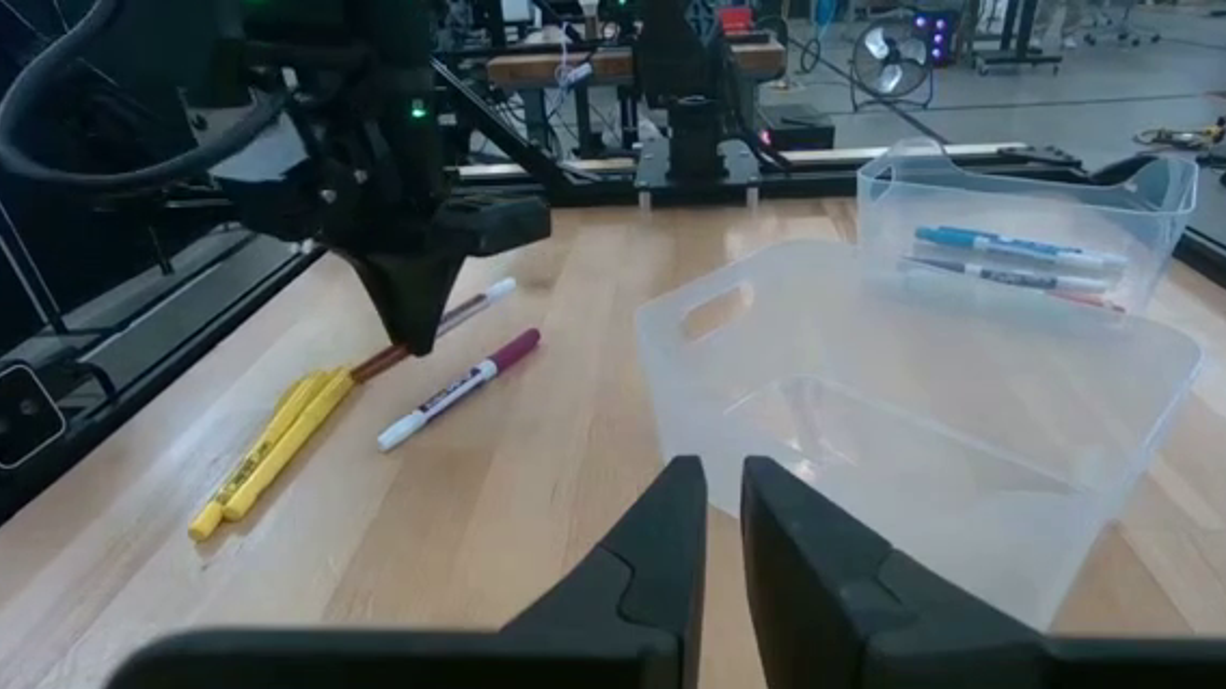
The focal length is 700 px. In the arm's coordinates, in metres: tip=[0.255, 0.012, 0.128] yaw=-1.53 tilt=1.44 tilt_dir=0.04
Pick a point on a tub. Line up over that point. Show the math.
Tub: pixel (911, 411)
Where the gripper would land: below the image
Offset right in the image ≈ 0.125 m
Offset up in the image ≈ 0.241 m
Image right, in the arm's axes = (cos(yaw), sin(yaw)) = (cos(-1.53), sin(-1.53)) = (0.041, -0.999)
Image up, in the arm's axes = (-sin(yaw), cos(yaw)) = (0.999, 0.041)
Move = offset right × image right + offset up × image up = 0.125 × (0.041, -0.999) + 0.241 × (0.999, 0.041) = (0.246, -0.115) m
New position = tip + move = (0.255, 0.012) + (0.246, -0.115) = (0.501, -0.103) m
Length of the move = √(0.246² + (-0.115)²) = 0.272 m
Lined up already (within 0.02 m)? 0.272 ≥ 0.02, so no
